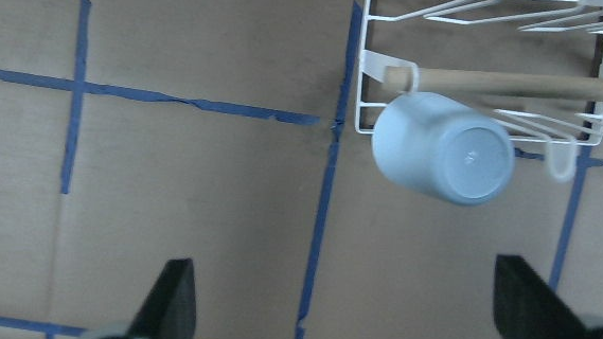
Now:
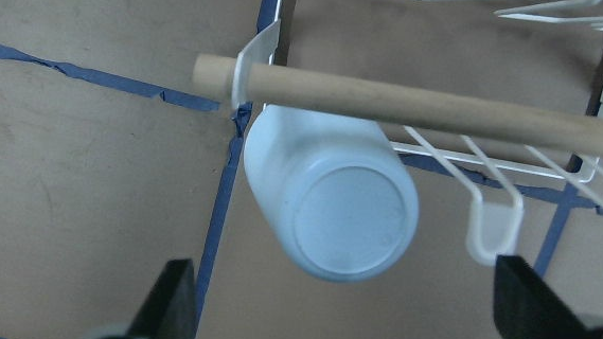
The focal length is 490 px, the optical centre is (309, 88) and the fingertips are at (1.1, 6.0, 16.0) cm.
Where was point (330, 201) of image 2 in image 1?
[461, 151]
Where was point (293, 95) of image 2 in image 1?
[446, 85]
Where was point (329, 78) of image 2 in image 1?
[465, 72]
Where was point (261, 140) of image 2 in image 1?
[390, 128]
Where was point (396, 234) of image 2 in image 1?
[502, 170]
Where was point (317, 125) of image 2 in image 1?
[438, 108]
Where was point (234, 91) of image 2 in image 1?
[415, 85]
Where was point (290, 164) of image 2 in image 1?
[432, 132]
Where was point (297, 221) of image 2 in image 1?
[444, 167]
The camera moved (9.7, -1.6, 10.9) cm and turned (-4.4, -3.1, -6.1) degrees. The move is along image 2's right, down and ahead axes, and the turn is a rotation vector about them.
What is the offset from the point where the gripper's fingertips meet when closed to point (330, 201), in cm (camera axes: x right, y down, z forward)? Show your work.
Match in image 1: (461, 151)
Lens distortion: small
Corrected for the turn = (461, 151) rotated by (4.4, 3.1, 6.1) degrees = (483, 131)
Shift in x = 483 - 330 = 153 px
Pixels from centre = 483 - 309 = 174 px
Depth = (focal length · move right - pixels from centre · move ahead) / shift = (490 · 9.7 - 174 · 10.9) / 153 = (4753 - 1896.6) / 153 = 2856.4 / 153 = 18.7 cm
Right of the camera = (x - centre x) · depth / focal length = (330 - 309) · 18.7 / 490 = 0.8 cm
Down from the camera = (y - centre y) · depth / focal length = (201 - 88) · 18.7 / 490 = 4.3 cm
From the fingertips = (right, down, depth) - fingertips = (0.8, 4.3, 18.7) - (1.1, 6.0, 16.0) = (-0.3, -1.7, 2.7) cm
Would closing now pinch that exact spot? no
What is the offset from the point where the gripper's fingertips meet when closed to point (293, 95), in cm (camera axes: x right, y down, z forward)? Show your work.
Match in image 1: (446, 85)
Lens distortion: small
Corrected for the turn = (446, 85) rotated by (4.4, 3.1, 6.1) degrees = (477, 63)
Shift in x = 477 - 293 = 184 px
Pixels from centre = 477 - 309 = 168 px
Depth = (focal length · move right - pixels from centre · move ahead) / shift = (490 · 9.7 - 168 · 10.9) / 184 = (4753 - 1831.2) / 184 = 2921.8 / 184 = 15.9 cm
Right of the camera = (x - centre x) · depth / focal length = (293 - 309) · 15.9 / 490 = -0.5 cm
Down from the camera = (y - centre y) · depth / focal length = (95 - 88) · 15.9 / 490 = 0.2 cm
From the fingertips = (right, down, depth) - fingertips = (-0.5, 0.2, 15.9) - (1.1, 6.0, 16.0) = (-1.6, -5.8, -0.1) cm
Would closing now pinch that exact spot? no
